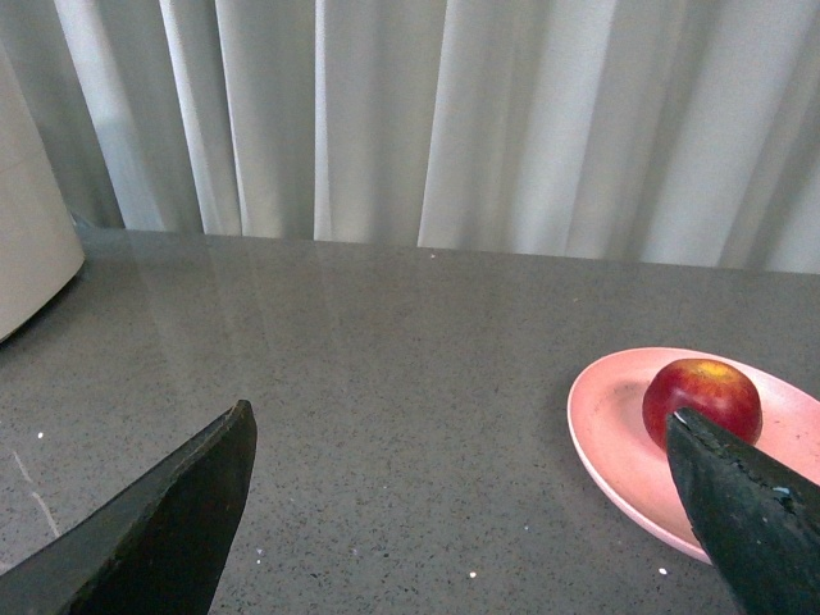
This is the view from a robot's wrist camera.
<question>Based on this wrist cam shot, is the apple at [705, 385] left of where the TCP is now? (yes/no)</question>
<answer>no</answer>
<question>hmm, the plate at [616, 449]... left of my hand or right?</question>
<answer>Right, as far as I can tell.</answer>
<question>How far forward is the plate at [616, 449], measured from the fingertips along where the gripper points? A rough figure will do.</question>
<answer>0.22 m or so.</answer>
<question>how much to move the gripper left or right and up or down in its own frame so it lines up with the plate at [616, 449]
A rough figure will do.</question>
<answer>Go 0.16 m right and 0.23 m down.</answer>
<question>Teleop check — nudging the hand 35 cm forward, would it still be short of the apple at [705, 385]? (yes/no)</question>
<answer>no</answer>
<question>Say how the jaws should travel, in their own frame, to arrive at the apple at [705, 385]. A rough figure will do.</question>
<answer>Go 0.21 m right, 0.16 m down and 0.22 m forward.</answer>
